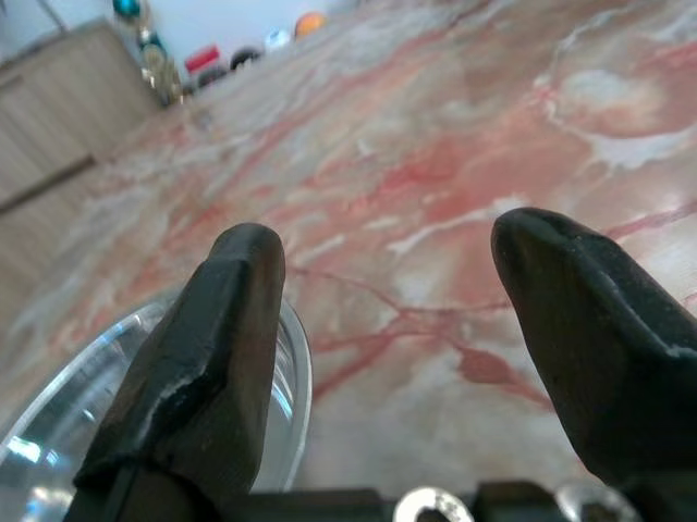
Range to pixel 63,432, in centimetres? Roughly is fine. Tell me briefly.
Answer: The distance between the lens and pixel 63,432 is 19 centimetres.
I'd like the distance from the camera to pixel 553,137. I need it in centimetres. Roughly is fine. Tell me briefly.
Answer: Seen from the camera, pixel 553,137 lies at a depth of 25 centimetres.
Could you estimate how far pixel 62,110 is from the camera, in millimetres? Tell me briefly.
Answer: The estimated depth of pixel 62,110 from the camera is 927 millimetres.
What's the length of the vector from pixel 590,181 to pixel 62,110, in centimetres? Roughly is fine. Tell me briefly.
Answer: The straight-line distance between pixel 590,181 and pixel 62,110 is 106 centimetres.
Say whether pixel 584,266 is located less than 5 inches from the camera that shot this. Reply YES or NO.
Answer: YES.
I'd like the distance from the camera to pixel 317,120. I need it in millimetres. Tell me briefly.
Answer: The camera is separated from pixel 317,120 by 450 millimetres.
